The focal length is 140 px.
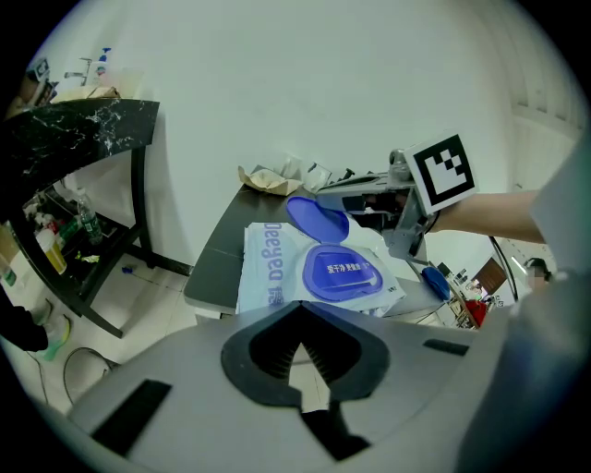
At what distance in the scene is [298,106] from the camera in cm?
34.3

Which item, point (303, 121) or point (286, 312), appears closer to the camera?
point (286, 312)

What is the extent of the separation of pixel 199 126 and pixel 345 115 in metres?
0.480

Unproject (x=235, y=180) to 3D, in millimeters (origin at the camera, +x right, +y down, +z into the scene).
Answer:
(-218, -197, 460)

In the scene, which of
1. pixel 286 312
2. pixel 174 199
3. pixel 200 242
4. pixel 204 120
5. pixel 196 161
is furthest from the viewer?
pixel 200 242

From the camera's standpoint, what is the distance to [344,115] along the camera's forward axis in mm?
372

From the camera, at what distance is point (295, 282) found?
0.104m

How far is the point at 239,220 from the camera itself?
6.28 inches

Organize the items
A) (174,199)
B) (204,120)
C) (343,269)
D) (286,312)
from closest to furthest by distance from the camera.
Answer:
(286,312) → (343,269) → (204,120) → (174,199)

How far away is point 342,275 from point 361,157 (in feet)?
1.705

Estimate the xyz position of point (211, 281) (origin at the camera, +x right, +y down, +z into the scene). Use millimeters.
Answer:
(-62, 34, 90)

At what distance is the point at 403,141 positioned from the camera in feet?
1.429

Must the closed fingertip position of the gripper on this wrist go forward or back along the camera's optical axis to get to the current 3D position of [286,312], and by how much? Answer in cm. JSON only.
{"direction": "back", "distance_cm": 2.3}

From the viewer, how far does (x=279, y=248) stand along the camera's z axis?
0.368ft

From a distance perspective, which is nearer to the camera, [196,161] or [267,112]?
[267,112]

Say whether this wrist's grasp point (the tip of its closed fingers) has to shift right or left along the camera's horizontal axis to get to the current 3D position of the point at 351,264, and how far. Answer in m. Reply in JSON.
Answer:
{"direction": "right", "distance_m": 0.053}

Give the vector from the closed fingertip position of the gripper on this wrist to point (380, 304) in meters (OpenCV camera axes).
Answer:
(0.085, 0.023, 0.020)

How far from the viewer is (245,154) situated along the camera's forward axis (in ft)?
1.350

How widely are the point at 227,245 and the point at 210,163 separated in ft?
1.468

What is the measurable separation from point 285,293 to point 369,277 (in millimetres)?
103

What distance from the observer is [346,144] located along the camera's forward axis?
43.4cm

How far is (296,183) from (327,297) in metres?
0.335

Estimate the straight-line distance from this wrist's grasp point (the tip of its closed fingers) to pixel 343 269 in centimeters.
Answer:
5.5

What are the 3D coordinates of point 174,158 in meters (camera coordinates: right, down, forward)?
(-0.427, -0.270, 0.360)

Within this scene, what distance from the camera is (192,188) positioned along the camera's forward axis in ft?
1.454
